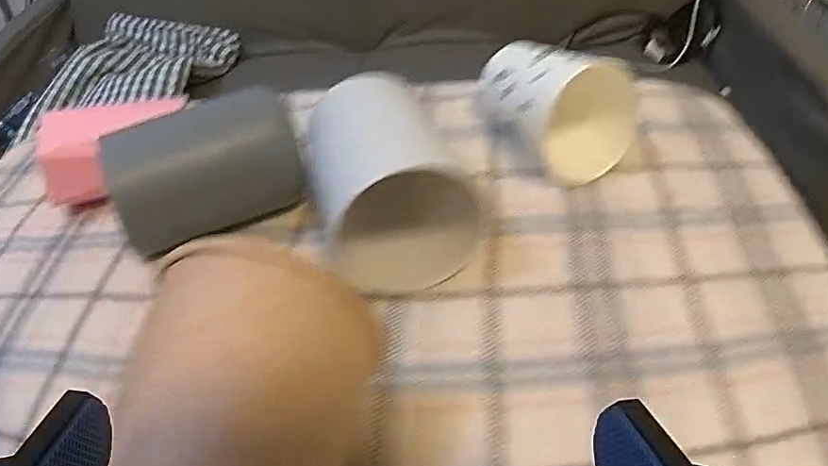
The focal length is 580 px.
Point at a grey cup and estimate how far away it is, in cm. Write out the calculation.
Location: (201, 169)
Opposite edges: (114, 202), (294, 137)
Span in the image = √((294 − 114)² + (202 − 137)²) = 191 px
Actual span ≈ 9.7 cm
Depth = focal length × actual span ÷ span in the image = 580 × 9.7 ÷ 191 = 29.5 cm
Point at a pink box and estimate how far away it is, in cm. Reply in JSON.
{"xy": [78, 150], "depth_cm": 32.1}
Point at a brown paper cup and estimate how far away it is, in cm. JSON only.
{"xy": [248, 400], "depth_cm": 15.3}
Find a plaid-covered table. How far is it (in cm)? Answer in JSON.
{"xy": [687, 315], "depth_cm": 23.6}
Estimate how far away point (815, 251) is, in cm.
24.8
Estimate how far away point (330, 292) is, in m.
0.179
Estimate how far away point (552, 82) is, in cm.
28.9
